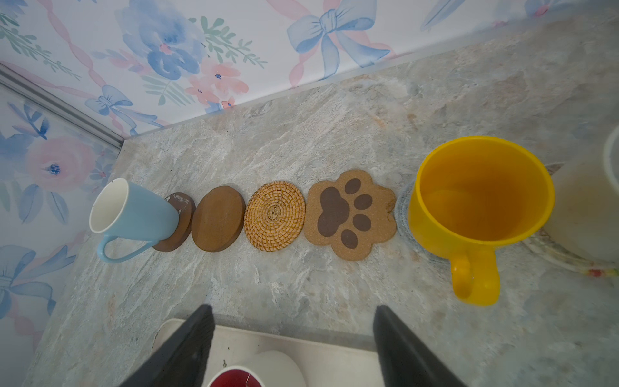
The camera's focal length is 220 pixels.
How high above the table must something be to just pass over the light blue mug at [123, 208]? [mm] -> 115 millimeters
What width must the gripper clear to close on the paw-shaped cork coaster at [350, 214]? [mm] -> 114 millimeters
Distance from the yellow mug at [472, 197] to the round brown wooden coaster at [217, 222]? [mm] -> 352 millimeters
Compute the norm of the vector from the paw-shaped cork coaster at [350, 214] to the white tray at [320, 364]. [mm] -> 167 millimeters
